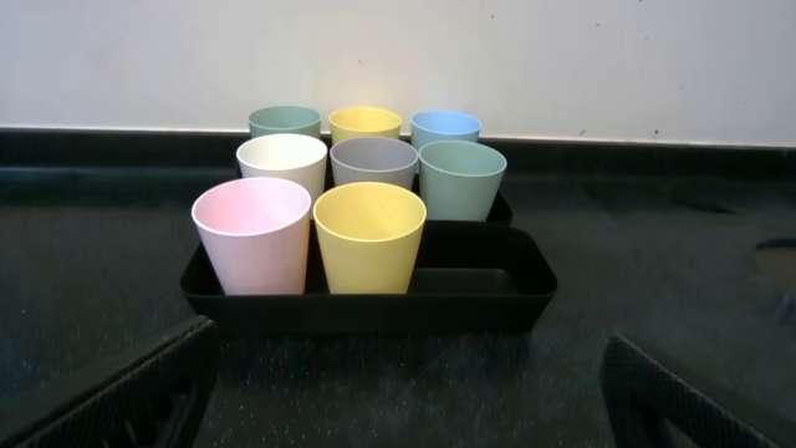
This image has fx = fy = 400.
Prompt: In a 1x2 grid whose cells are indexed by decreasing x, which cell contains the pink cup at [250, 213], column 1 or column 0? Format: JSON
Response: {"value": "column 1"}

Prompt: Turning the photo upside down by spinning it 180 degrees, on which side would the pink cup at [250, 213] appear, left or right? Format: JSON
Response: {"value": "right"}

